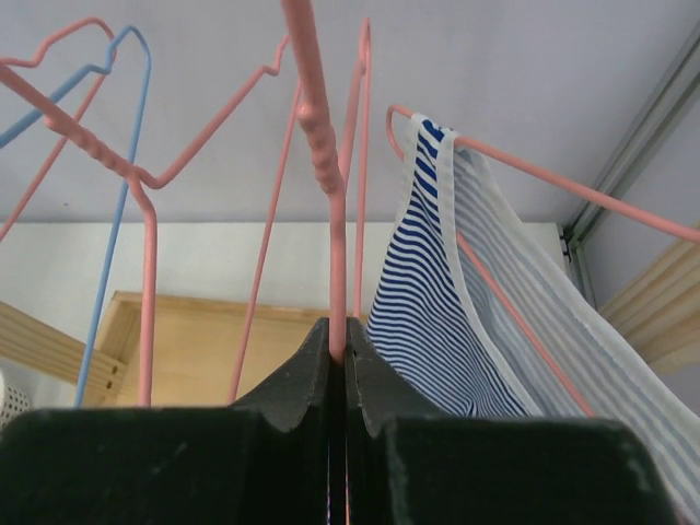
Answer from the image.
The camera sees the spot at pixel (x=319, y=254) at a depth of 0.685 meters.
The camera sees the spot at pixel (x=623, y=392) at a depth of 0.197 meters.
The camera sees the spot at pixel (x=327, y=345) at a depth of 0.114 meters.
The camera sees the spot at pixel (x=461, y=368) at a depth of 0.365 meters.
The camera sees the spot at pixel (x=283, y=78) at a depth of 0.483 meters.
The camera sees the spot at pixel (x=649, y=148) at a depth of 0.497 meters.
